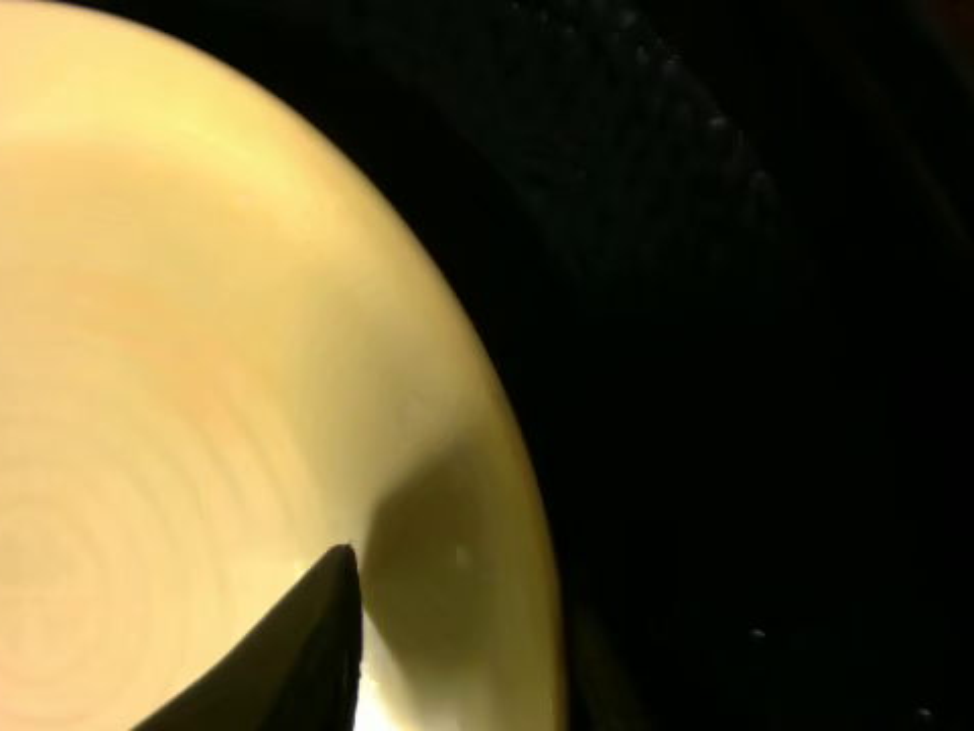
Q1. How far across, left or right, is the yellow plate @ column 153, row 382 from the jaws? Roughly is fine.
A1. It's 5 centimeters to the left.

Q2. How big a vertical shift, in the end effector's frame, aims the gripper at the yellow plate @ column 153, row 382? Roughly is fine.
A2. Just 2 centimeters up.

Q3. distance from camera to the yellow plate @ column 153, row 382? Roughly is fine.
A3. The camera is 11 centimeters from the yellow plate @ column 153, row 382.

